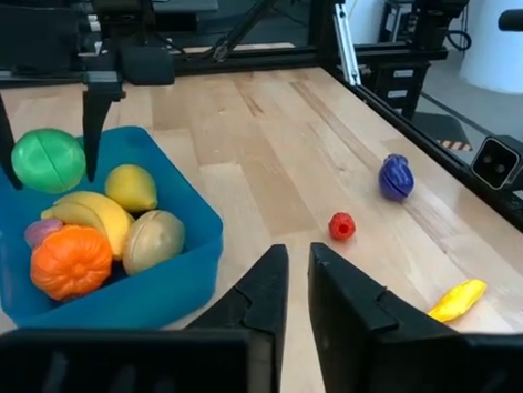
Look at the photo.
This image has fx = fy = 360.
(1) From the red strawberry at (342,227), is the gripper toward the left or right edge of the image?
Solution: left
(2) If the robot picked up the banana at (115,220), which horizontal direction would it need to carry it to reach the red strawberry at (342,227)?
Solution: right
